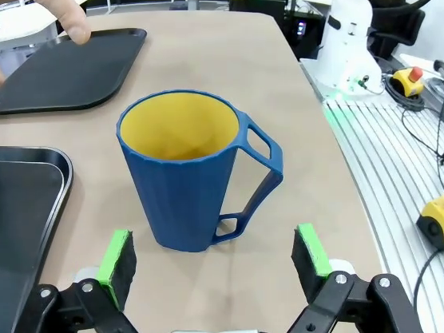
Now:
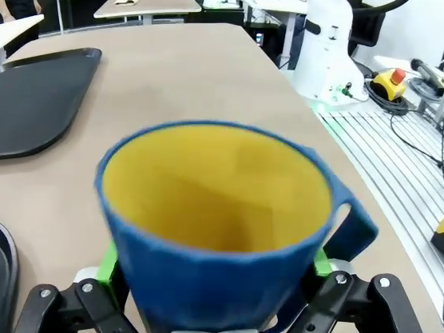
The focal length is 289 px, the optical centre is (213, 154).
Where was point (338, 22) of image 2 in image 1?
[357, 20]
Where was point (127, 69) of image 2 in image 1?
[167, 49]
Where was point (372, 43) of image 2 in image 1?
[410, 42]
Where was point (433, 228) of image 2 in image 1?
[420, 212]
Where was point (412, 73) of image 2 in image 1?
[433, 74]
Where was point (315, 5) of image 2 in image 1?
[338, 3]
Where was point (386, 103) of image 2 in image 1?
[402, 98]
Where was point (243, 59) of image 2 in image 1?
[266, 47]
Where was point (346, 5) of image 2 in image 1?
[366, 4]
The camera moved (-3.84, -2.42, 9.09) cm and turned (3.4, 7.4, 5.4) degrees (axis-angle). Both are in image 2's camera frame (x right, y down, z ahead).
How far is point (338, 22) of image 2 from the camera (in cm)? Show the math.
In image 1: (357, 20)
Lens distortion: too large to triangulate
Depth by eye ≈ 57.2 cm
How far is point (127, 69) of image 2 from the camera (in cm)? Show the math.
In image 1: (167, 49)
Lens distortion: too large to triangulate
Depth by eye ≈ 45.8 cm
